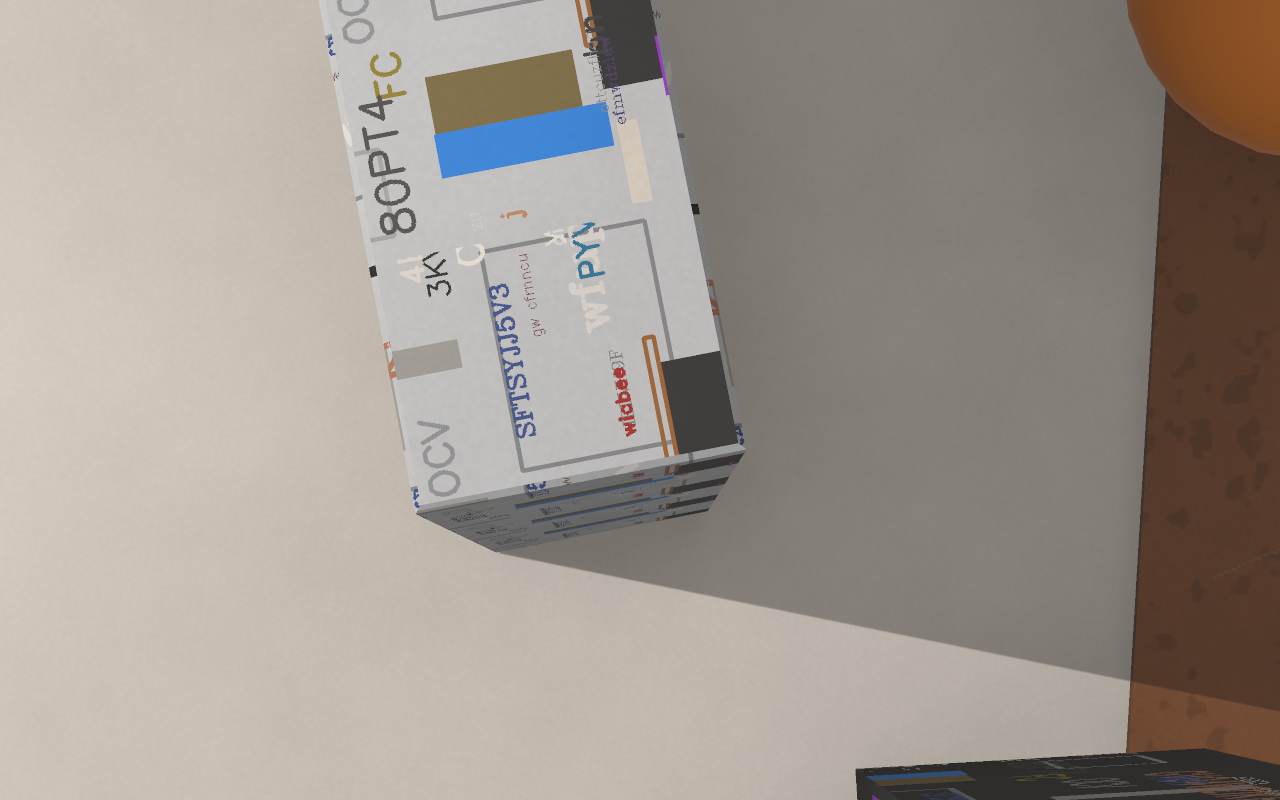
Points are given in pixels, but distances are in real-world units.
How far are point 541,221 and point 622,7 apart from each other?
25 millimetres

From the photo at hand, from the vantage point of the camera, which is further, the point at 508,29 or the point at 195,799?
the point at 195,799

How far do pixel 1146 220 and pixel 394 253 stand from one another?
21.0 cm

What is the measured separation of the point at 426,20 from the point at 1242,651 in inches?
8.80

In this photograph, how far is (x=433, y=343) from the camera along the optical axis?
304 mm

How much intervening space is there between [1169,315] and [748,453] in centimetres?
7.6

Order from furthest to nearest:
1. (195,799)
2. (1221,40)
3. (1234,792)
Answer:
(195,799) > (1221,40) > (1234,792)

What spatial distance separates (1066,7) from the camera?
483 mm

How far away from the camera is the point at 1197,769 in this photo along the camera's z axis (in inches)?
16.35

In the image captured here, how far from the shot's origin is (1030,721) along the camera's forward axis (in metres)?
0.473

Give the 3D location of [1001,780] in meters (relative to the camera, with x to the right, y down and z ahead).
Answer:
(0.054, 0.057, 0.416)

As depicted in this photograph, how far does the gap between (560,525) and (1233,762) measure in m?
0.110

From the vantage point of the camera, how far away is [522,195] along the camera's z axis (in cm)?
30.5

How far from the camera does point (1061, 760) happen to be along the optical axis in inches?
18.03

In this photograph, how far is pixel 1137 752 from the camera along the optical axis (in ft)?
1.536

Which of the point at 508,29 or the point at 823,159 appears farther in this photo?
the point at 823,159

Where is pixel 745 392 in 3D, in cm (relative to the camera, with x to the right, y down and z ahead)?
(1.8, -0.1, 47.7)

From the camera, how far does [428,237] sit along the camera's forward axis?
0.304m

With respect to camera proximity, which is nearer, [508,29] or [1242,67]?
[508,29]

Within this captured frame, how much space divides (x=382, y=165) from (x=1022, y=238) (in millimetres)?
198

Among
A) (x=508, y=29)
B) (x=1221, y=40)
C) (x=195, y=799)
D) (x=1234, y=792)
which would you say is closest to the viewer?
(x=508, y=29)

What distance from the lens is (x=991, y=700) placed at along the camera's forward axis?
1.552 feet

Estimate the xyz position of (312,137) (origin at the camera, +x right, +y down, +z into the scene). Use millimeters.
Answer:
(-56, -45, 481)
